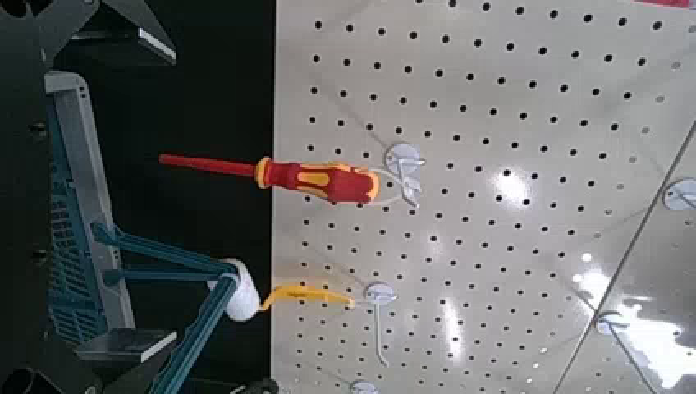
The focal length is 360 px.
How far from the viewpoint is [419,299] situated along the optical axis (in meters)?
0.44

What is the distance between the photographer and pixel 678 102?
0.32 meters

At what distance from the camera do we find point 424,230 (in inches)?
15.67

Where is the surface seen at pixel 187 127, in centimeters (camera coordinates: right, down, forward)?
(-17.5, -8.0, 38.4)

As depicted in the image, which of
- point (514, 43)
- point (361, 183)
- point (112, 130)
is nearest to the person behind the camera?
point (361, 183)

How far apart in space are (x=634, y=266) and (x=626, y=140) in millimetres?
153

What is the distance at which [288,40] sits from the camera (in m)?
0.33

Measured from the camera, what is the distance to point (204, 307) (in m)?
0.26

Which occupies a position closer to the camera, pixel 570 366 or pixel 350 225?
pixel 350 225

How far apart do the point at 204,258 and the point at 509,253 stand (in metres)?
0.32

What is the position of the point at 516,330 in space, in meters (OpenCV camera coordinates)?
(0.209, 0.164, 0.447)

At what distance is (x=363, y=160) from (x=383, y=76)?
0.278 feet

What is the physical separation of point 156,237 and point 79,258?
5.44 inches

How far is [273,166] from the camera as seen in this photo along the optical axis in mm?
293

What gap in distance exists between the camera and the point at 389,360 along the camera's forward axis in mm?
484

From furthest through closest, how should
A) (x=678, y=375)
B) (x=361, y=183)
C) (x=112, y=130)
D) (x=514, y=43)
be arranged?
(x=678, y=375) > (x=112, y=130) > (x=514, y=43) > (x=361, y=183)

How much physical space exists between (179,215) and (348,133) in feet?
0.76

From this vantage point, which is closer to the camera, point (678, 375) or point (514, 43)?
point (514, 43)

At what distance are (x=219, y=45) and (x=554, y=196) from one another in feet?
1.22

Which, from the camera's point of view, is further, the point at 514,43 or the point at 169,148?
the point at 169,148

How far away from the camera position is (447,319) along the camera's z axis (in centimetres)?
44.7

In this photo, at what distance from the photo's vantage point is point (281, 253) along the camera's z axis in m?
0.42

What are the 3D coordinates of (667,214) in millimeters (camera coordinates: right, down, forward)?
(331, 14, 368)
